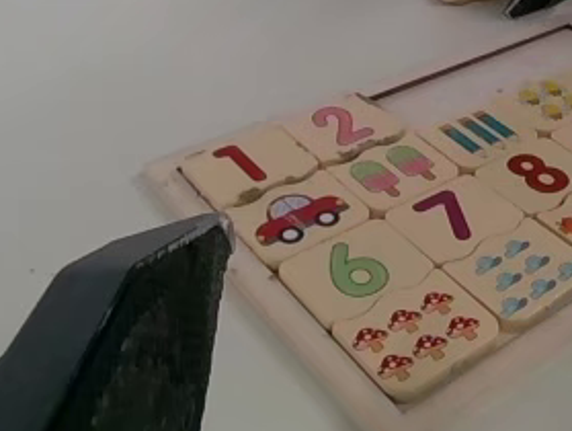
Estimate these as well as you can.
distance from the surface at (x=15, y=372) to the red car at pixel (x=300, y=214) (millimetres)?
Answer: ~170 mm
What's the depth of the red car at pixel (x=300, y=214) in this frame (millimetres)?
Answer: ~236 mm
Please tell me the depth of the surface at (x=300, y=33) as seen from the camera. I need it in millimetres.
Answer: ~327 mm
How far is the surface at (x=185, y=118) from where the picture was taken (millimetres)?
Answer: ~281 mm
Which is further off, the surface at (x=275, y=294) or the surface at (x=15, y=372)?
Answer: the surface at (x=275, y=294)
